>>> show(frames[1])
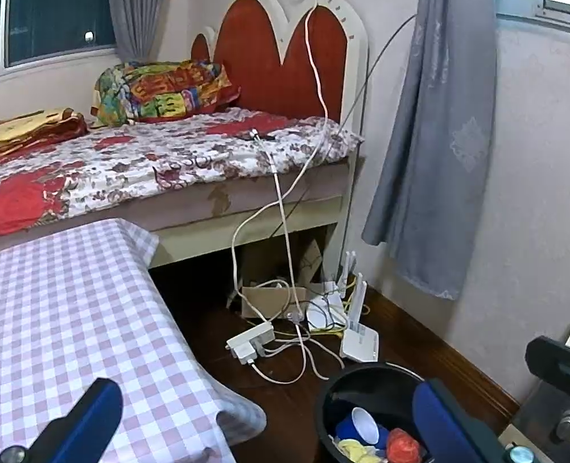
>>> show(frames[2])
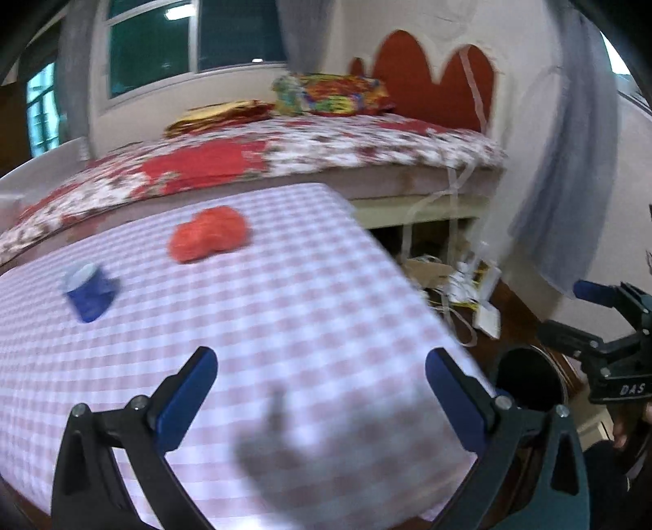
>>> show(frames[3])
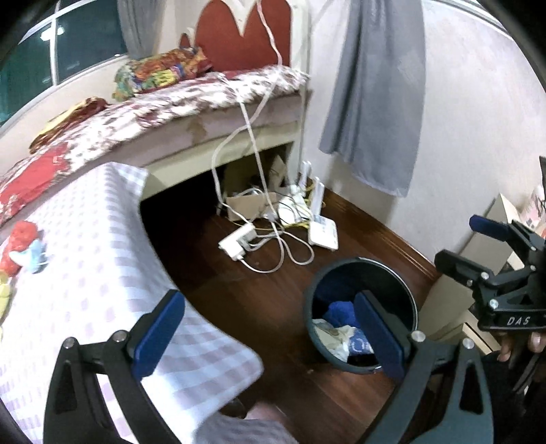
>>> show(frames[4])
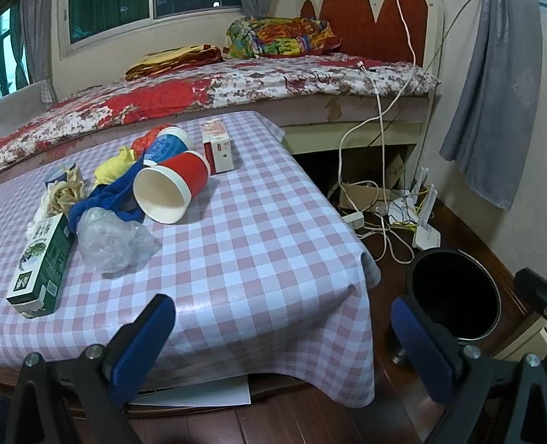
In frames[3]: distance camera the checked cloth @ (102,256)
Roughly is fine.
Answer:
0.17 metres
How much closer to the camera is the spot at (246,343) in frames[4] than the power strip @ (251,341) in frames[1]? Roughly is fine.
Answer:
0.68 metres
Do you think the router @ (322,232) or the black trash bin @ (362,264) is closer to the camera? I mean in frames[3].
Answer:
the black trash bin
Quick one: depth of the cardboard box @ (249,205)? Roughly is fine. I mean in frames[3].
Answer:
0.79 metres
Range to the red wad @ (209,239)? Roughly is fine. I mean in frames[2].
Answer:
0.29 metres
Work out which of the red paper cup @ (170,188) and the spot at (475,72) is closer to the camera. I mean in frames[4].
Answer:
the red paper cup @ (170,188)
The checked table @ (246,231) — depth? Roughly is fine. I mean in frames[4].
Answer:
0.26 metres
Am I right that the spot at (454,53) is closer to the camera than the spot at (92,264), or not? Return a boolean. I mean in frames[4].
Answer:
false
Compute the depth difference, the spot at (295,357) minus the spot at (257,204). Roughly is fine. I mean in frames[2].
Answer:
-0.22 metres
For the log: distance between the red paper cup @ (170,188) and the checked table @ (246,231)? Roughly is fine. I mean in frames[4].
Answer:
0.09 metres
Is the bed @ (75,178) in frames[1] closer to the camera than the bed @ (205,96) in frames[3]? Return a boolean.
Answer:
false
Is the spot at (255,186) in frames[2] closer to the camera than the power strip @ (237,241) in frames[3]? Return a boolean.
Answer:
true
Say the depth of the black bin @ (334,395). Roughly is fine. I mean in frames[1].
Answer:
0.57 metres
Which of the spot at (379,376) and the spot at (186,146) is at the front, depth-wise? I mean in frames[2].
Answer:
the spot at (379,376)
